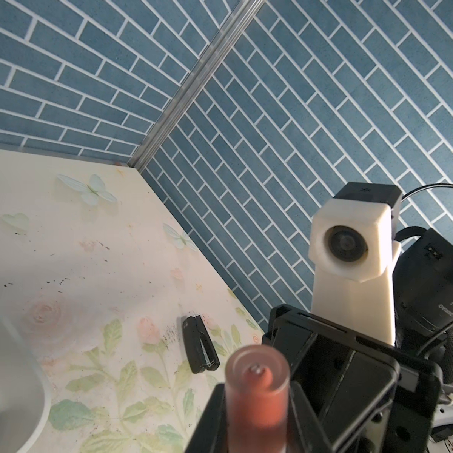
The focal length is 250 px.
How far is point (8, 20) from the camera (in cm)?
35.7
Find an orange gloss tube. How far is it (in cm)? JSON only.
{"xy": [258, 367], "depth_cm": 7.4}
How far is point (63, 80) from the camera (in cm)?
46.7
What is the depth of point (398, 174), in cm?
59.3
